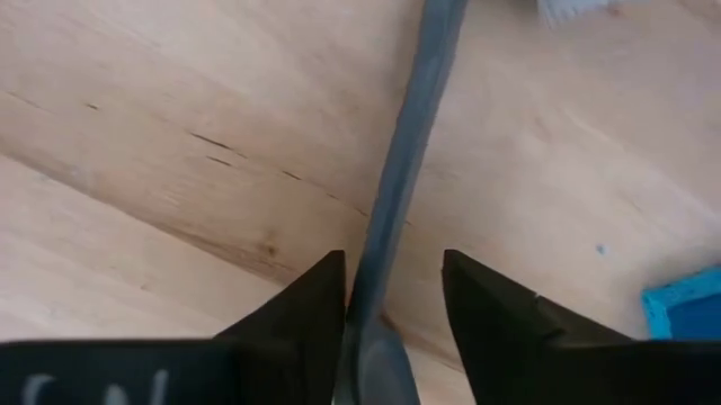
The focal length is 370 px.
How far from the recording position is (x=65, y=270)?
114mm

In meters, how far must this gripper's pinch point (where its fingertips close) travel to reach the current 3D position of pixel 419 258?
0.014

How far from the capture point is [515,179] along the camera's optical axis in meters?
0.116

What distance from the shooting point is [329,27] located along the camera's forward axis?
0.103 m

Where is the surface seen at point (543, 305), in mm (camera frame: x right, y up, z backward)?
(35, -19, -71)

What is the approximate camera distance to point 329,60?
10.5 cm

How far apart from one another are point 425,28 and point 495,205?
0.058 meters

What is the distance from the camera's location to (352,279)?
118 mm

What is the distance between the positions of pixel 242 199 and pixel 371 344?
0.202 feet

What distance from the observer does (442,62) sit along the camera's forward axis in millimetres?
103

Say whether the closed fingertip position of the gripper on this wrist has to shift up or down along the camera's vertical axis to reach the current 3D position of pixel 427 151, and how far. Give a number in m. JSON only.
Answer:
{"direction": "up", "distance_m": 0.036}

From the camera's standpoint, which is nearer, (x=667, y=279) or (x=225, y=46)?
(x=225, y=46)

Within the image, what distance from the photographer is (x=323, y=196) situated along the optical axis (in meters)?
0.114

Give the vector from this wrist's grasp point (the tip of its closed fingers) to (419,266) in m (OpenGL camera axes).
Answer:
(0.008, -0.001, -0.011)

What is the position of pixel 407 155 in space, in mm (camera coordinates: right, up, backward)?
(13, 15, -108)

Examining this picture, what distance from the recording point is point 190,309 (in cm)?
12.0

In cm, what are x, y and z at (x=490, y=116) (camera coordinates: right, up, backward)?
(3.9, 2.7, -11.1)

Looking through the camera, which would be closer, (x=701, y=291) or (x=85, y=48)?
(x=85, y=48)

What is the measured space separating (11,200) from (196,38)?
0.074 m

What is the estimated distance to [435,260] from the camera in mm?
121

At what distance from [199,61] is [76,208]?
5.9cm

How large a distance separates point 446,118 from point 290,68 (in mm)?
49

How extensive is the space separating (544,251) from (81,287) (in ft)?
0.499

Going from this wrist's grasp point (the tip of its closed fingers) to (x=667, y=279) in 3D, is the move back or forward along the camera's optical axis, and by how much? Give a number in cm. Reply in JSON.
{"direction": "forward", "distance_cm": 1.8}
